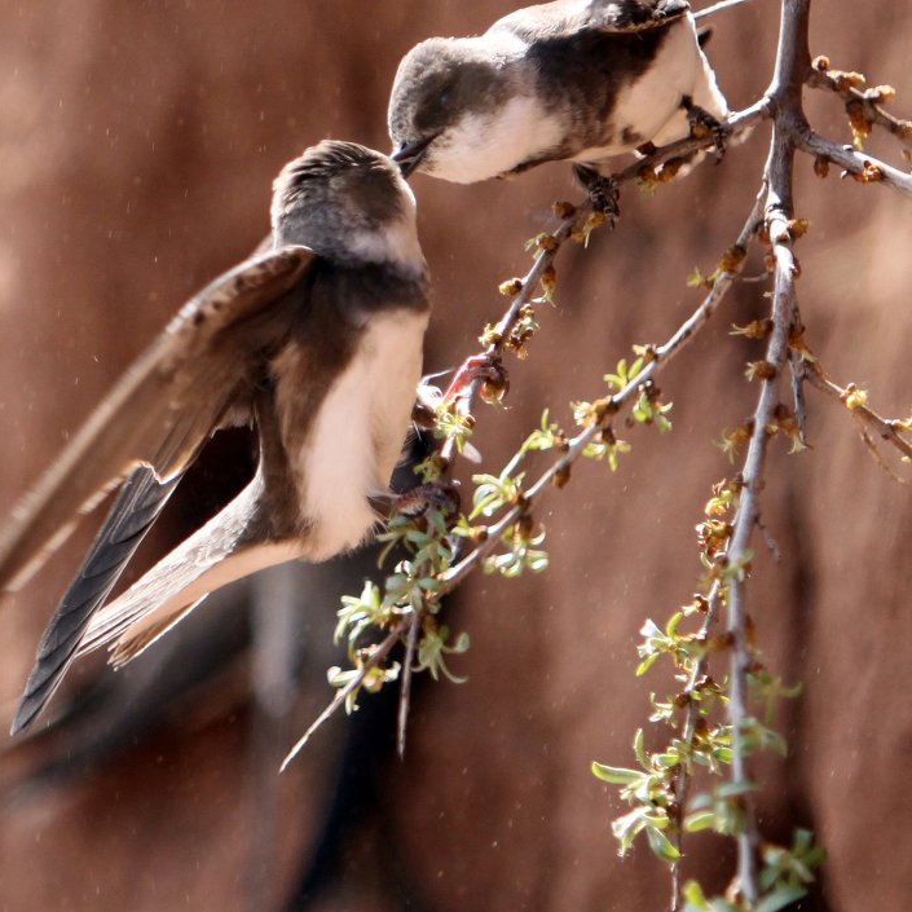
What does the thin twig at 744,536 measure lengthwise?
1) 26.6 cm
2) 12.1 cm
Answer:
2
Find the true width of the thin twig at 744,536. (Unit: centimeters)
Answer:
0.4 cm
Of the two, the perched bird at 207,379 and the thin twig at 744,536, which one is farther back?
1) the thin twig
2) the perched bird
Answer:
2
Any idea how far the perched bird at 207,379 is from the thin twig at 744,536?
1) 12.1 cm
2) 28.4 cm
3) 7.9 cm
4) 18.6 cm
Answer:
1
